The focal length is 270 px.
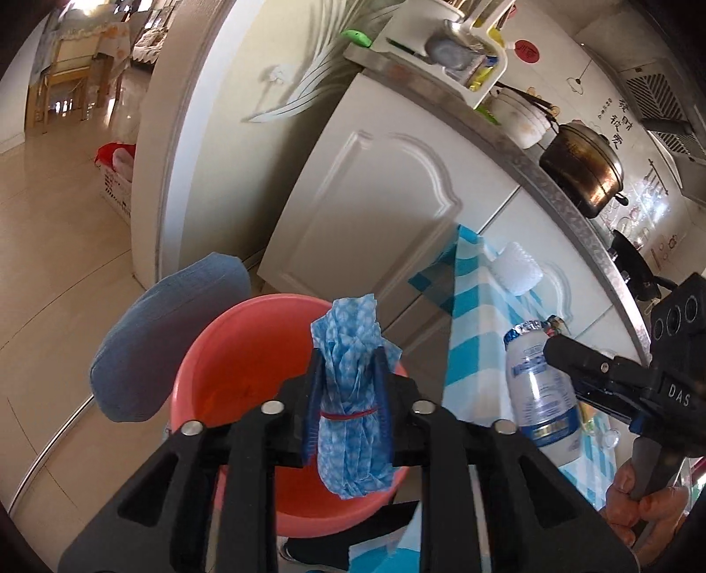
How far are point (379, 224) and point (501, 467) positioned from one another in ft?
1.87

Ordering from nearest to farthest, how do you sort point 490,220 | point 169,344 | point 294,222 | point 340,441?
point 340,441
point 169,344
point 490,220
point 294,222

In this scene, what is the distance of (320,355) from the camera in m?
0.11

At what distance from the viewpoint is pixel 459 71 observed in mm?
361

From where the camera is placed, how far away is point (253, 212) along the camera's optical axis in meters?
0.70

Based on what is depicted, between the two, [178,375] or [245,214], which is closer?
[178,375]

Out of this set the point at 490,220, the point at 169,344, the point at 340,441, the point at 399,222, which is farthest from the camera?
the point at 399,222

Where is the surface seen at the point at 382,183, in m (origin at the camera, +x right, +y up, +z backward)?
(0.071, 0.219, -0.535)

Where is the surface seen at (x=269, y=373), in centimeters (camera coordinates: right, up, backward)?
(-10.5, -11.4, -33.3)

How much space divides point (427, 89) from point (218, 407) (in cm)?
62.8

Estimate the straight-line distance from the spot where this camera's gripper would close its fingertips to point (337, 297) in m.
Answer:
0.60

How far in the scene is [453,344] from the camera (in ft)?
0.96

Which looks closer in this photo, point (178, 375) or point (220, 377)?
point (178, 375)

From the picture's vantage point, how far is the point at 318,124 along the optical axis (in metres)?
0.62

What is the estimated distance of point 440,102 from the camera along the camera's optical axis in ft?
1.29

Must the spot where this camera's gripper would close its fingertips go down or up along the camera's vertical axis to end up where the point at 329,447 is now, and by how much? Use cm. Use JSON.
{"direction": "down", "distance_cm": 3.6}

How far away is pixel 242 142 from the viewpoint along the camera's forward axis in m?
0.45

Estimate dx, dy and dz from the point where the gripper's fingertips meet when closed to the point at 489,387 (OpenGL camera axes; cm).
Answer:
(12.2, -5.2, -7.0)

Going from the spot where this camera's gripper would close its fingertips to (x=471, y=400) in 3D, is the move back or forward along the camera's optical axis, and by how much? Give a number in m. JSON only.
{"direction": "forward", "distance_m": 0.071}

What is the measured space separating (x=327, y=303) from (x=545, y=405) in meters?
0.22

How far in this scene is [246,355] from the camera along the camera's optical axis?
0.29m

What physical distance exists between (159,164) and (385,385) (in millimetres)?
460

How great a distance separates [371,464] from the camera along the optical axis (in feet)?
0.31

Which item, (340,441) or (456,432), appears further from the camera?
(340,441)

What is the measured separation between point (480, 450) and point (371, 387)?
5.9 cm

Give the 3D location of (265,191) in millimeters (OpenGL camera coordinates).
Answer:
(-226, 261, -675)

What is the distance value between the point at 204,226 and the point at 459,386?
0.58 m
